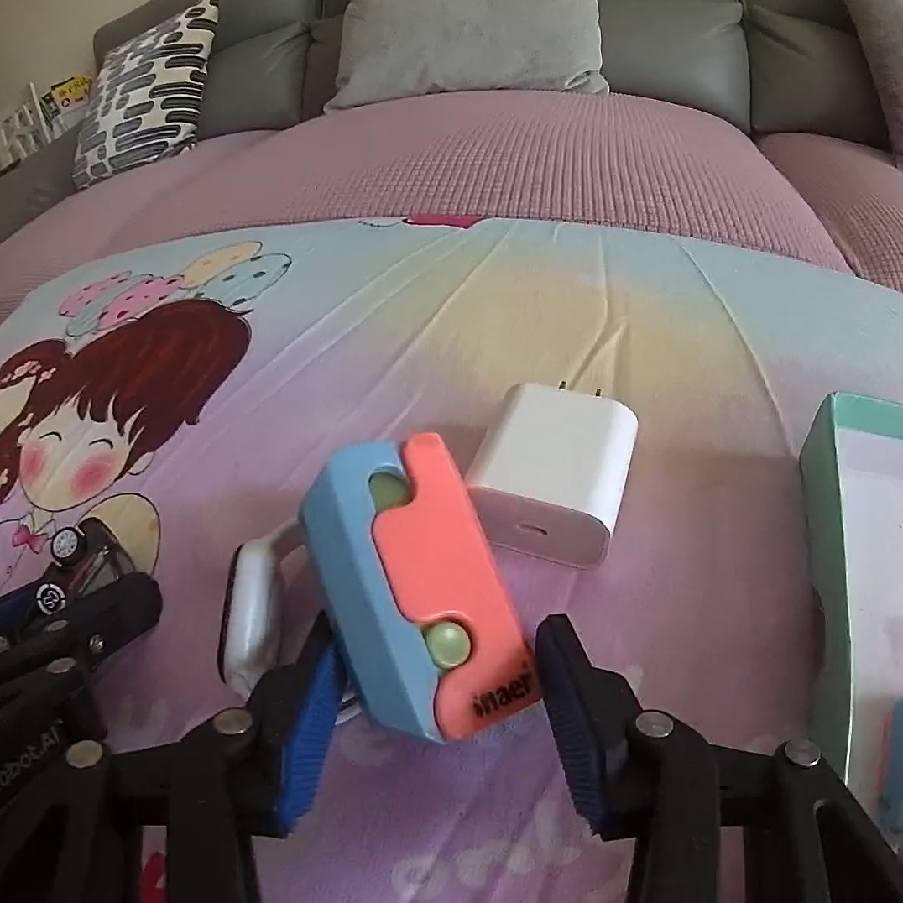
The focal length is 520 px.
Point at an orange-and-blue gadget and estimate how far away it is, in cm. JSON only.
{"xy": [435, 649], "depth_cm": 10.1}
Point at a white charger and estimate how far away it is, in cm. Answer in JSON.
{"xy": [546, 475], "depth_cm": 13.0}
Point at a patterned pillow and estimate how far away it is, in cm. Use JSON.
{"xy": [145, 100], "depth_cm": 65.5}
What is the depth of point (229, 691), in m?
0.132
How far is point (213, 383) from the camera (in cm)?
21.0
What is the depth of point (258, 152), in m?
0.527
